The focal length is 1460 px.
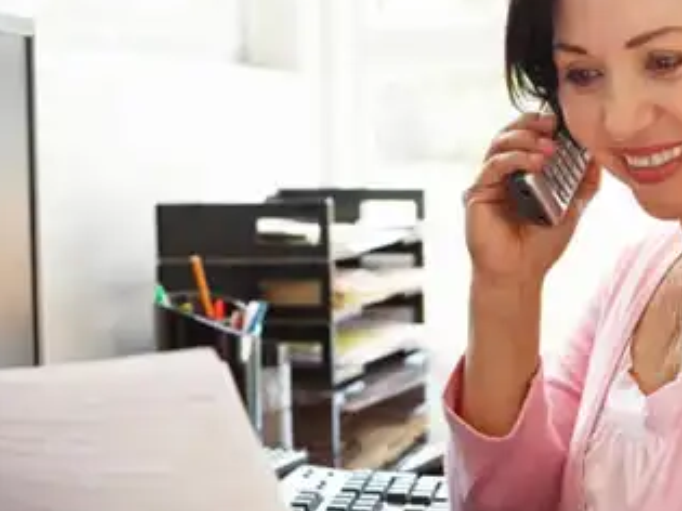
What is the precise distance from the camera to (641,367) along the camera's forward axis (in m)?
0.96

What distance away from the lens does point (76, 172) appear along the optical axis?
1.70 metres

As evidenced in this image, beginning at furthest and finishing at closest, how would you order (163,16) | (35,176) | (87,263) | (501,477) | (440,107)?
(440,107)
(163,16)
(87,263)
(35,176)
(501,477)

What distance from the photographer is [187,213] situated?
1738 mm

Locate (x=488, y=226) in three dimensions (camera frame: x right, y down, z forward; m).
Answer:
(0.11, -0.02, 1.07)

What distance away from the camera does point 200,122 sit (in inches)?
80.2

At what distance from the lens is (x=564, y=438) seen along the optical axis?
1.08 m

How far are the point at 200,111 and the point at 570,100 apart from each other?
119 centimetres

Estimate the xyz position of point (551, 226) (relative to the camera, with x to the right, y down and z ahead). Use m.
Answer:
(0.15, -0.02, 1.07)

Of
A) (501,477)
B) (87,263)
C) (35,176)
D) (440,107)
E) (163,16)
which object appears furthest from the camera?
(440,107)

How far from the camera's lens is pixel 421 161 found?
245 cm

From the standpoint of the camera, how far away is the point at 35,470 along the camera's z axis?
0.59 m

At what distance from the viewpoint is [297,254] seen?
174 centimetres

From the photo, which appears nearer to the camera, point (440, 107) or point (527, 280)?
point (527, 280)

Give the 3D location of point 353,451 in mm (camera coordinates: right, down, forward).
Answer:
(14, 214, 1592)

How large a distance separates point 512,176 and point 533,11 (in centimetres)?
19

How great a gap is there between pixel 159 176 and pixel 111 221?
14 cm

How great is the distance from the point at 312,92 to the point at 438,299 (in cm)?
41

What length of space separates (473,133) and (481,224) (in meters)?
1.34

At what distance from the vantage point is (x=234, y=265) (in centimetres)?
174

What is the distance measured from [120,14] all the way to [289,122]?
0.52 meters

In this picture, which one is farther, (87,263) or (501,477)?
(87,263)
